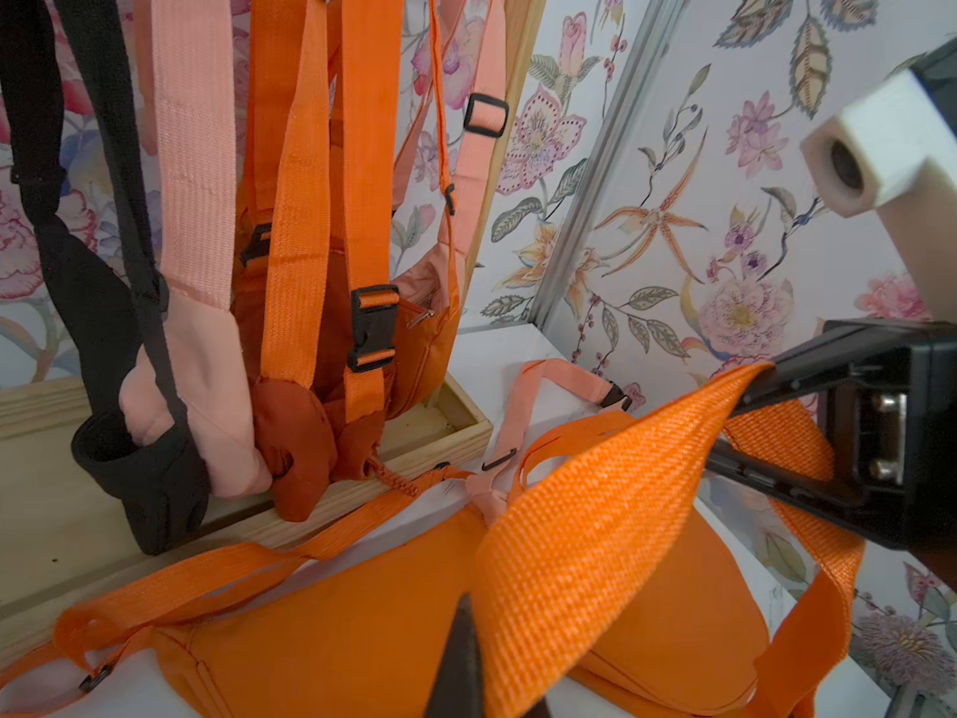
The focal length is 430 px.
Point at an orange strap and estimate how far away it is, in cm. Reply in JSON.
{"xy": [296, 279], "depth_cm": 28.8}
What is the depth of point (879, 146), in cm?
12.1
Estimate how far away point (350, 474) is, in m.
0.397
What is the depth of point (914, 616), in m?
0.511
